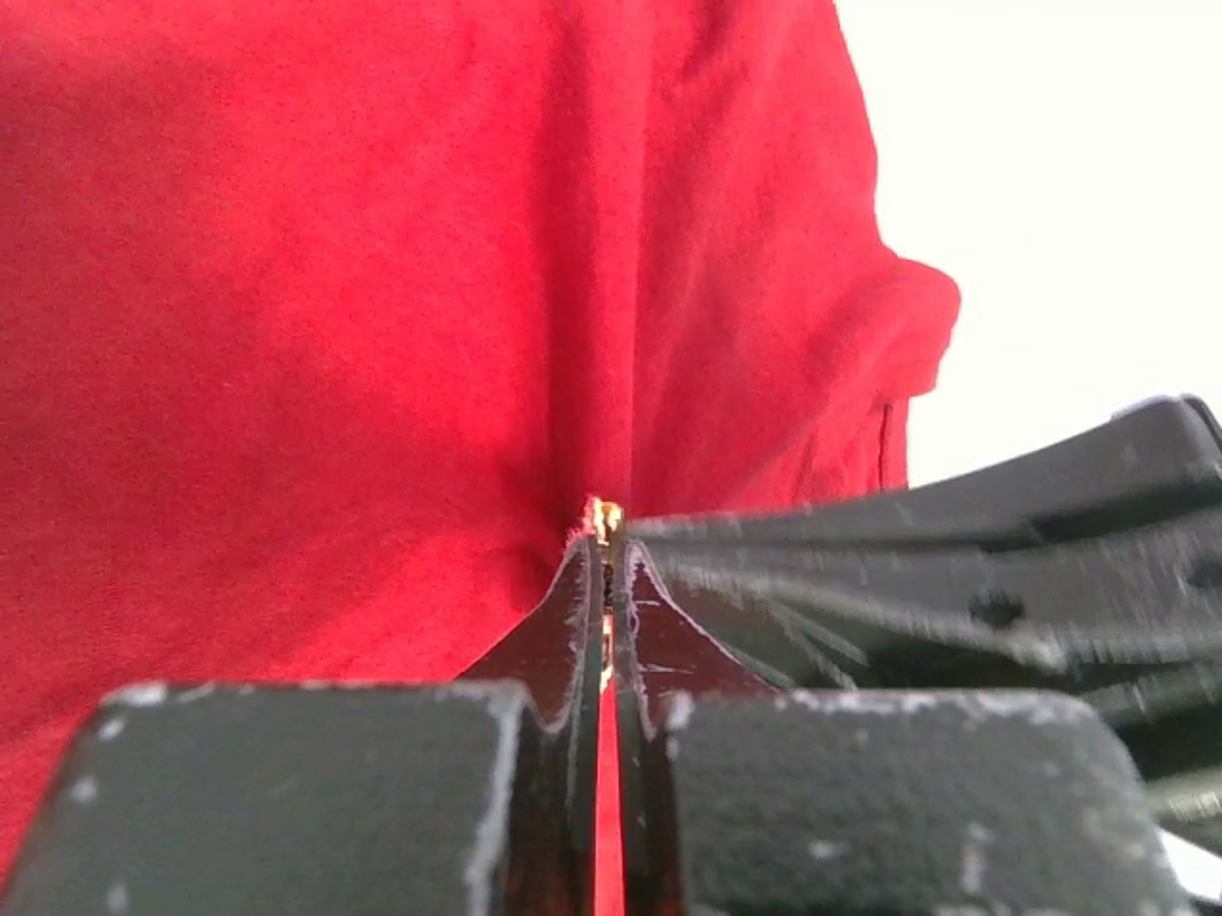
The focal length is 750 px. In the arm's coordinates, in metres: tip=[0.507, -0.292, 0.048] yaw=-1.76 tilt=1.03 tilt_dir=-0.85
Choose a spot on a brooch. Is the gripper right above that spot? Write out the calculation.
Brooch: at (604, 516)
Going straight down, the gripper lands at: (524, 531)
Offset right in the picture ≈ 0.013 m
Offset up in the picture ≈ 0.003 m
Picture right, in the arm's axes = (cos(yaw), sin(yaw)) = (cos(-1.76), sin(-1.76)) = (-0.188, -0.982)
Picture up, in the arm's axes = (-sin(yaw), cos(yaw)) = (0.982, -0.188)
Move = offset right * picture right + offset up * picture up = 0.013 * (-0.188, -0.982) + 0.003 * (0.982, -0.188) = (0.001, -0.013) m
Target = tip + move = (0.507, -0.292) + (0.001, -0.013) = (0.508, -0.305) m
Length of the move = sqrt(0.001^2 + (-0.013)^2) = 0.013 m
Lined up (within 0.02 m)? 0.013 < 0.02, so yes
